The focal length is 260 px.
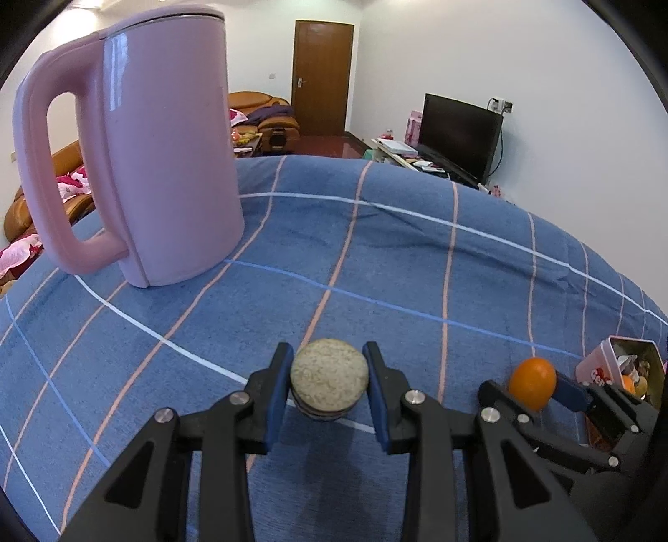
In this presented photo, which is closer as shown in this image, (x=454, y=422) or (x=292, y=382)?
(x=454, y=422)

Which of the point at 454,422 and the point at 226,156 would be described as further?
the point at 226,156

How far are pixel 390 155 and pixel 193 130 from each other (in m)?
1.878

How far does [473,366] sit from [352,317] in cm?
9.3

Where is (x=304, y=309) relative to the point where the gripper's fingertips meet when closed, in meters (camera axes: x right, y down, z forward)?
(-0.015, -0.018, 0.043)

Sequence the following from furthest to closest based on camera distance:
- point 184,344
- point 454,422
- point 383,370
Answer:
1. point 184,344
2. point 383,370
3. point 454,422

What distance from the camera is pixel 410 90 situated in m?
1.825

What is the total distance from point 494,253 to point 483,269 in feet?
0.061

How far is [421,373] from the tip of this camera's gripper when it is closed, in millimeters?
64

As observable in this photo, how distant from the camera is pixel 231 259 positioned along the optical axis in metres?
0.210

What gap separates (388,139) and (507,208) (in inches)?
82.63

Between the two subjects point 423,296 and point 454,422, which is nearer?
point 454,422

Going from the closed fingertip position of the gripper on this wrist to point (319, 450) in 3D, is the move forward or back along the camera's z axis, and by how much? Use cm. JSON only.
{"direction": "back", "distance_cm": 2.1}

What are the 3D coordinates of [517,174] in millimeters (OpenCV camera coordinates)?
(1051, -614, 1015)

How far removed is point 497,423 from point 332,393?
0.202 ft

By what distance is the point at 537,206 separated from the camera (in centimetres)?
94.0

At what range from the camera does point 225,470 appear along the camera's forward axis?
46 millimetres

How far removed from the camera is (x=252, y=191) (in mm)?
255

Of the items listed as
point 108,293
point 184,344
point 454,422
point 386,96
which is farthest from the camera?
point 386,96

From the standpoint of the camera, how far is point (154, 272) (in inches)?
6.75

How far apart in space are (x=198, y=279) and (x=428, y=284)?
18.7 centimetres

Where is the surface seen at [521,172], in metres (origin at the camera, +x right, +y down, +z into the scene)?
(1.060, -0.614, 0.989)

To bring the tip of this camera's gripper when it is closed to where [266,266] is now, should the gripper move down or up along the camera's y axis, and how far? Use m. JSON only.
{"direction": "up", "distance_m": 0.050}

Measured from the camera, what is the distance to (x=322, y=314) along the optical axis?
0.172 meters

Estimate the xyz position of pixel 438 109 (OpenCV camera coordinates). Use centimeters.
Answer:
(76.8, -121.5, 132.5)

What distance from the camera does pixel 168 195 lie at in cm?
14.4

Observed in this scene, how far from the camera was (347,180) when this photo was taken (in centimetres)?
22.5
